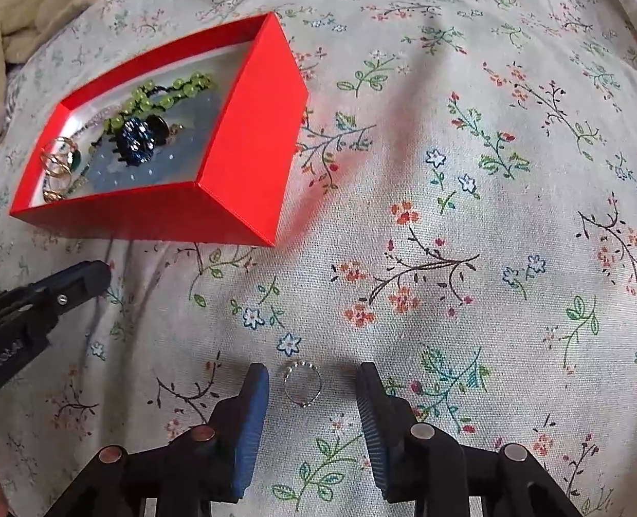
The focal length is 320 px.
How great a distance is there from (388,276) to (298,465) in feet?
0.28

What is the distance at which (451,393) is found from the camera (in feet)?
0.35

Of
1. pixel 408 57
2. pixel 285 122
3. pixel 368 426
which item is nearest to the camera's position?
pixel 368 426

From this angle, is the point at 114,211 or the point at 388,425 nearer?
the point at 388,425

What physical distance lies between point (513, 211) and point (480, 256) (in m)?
0.03

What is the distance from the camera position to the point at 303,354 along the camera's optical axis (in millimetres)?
121

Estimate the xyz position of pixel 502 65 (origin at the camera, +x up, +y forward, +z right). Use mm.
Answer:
(124, 145, 113)

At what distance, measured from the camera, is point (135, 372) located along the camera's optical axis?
0.432ft

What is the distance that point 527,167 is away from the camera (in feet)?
0.41

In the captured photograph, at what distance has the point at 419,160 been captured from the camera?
0.437 feet

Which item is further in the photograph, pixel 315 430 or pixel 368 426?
pixel 315 430

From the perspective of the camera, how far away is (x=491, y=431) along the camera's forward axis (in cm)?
9.7

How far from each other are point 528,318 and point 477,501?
78mm

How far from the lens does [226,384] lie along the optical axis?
0.12 m

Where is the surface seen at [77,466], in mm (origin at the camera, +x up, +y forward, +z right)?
(-123, 120, -152)

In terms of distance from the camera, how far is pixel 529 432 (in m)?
0.09

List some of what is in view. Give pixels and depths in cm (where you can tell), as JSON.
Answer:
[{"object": "beige garment", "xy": [16, 7]}, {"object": "box", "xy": [241, 161], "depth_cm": 10.4}, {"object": "silver ring", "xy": [303, 383]}, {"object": "floral cloth", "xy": [478, 254], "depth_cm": 12.0}]

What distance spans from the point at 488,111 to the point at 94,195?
18.6 centimetres
